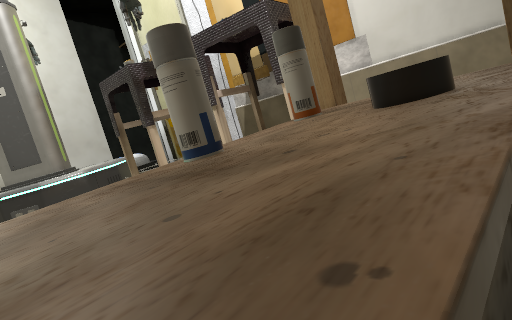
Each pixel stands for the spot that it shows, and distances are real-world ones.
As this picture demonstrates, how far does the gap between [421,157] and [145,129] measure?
4.772 metres

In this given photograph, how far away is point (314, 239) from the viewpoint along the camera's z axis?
0.115 m

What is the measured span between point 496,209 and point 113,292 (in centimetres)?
12.7

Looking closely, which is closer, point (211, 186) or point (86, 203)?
point (211, 186)

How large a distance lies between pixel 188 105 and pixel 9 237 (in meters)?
0.280

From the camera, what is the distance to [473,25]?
139.0 cm

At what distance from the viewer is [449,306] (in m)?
0.067

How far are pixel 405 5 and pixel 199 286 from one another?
171.6cm

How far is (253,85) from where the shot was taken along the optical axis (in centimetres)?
204.7

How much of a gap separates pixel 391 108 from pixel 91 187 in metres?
1.202

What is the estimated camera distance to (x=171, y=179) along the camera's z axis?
381 millimetres

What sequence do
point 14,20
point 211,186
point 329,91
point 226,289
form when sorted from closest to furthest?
point 226,289, point 211,186, point 329,91, point 14,20

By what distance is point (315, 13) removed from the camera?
0.951 metres

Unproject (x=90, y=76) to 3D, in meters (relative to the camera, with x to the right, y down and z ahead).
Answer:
(-1.984, -1.001, 4.216)

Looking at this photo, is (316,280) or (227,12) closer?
(316,280)

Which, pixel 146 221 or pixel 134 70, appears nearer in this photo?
pixel 146 221

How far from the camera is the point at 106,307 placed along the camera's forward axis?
10.9 cm

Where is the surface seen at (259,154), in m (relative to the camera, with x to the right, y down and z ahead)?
(0.004, -0.006, 0.381)

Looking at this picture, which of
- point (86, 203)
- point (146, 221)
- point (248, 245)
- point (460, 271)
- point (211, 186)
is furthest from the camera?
point (86, 203)

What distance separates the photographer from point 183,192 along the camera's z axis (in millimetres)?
277

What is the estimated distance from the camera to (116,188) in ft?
1.476

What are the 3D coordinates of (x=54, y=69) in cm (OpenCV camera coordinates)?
(-198.0, -88.9, 345.7)

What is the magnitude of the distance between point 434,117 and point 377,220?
216 millimetres
